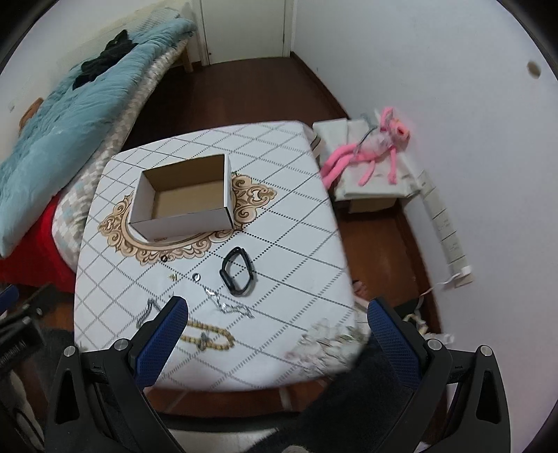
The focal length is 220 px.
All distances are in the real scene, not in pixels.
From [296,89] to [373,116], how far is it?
0.85m

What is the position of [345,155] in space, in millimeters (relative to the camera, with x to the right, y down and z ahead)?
(263, -313, 761)

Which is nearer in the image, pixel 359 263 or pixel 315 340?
pixel 315 340

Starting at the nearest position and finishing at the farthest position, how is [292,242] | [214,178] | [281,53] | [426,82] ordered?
[292,242] < [214,178] < [426,82] < [281,53]

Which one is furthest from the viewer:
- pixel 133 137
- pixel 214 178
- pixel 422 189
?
pixel 133 137

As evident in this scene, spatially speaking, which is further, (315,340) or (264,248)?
(264,248)

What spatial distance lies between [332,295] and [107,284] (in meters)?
0.42

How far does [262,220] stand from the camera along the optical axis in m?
0.38

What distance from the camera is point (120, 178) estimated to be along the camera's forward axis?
0.42m

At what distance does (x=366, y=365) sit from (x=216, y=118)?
1.40 metres

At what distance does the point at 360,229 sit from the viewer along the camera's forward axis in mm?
866

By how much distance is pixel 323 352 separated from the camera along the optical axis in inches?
11.44

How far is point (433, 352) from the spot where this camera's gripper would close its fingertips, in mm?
93

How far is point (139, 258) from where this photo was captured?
0.34m

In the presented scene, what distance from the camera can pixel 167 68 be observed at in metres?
0.91

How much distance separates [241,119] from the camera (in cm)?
116.5

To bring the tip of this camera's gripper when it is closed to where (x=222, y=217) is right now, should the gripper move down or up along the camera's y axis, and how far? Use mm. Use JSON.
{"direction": "up", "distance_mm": 67}

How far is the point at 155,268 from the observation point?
1.112ft

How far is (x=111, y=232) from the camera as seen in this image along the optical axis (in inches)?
14.35

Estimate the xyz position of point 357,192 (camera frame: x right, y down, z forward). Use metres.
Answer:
(0.279, -0.154, 0.705)

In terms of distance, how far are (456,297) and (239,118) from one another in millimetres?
1425

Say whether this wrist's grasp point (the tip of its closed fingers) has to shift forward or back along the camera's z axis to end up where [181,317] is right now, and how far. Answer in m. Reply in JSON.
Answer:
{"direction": "back", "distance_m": 0.031}

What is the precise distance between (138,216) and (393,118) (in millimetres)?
941

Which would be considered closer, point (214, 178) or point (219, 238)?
point (219, 238)

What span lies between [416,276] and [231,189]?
81.9 cm

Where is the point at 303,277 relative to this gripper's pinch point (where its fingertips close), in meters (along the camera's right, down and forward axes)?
(0.041, 0.029, 0.211)

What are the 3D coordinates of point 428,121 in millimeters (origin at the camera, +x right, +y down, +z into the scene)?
(525, -401, 529)
